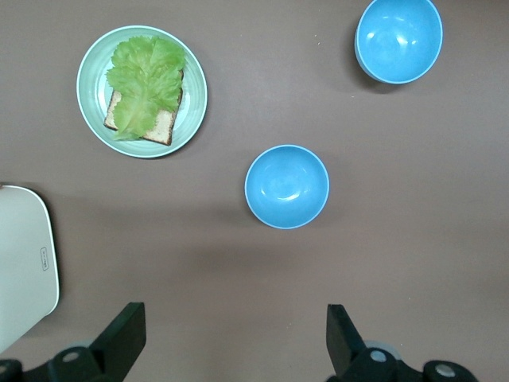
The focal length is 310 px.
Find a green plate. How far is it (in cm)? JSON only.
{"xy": [94, 91], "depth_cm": 48.3}
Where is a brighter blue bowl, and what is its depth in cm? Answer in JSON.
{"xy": [287, 179], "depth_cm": 52.6}
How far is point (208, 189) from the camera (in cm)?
53.4
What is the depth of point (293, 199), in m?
0.531
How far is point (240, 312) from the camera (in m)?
0.574
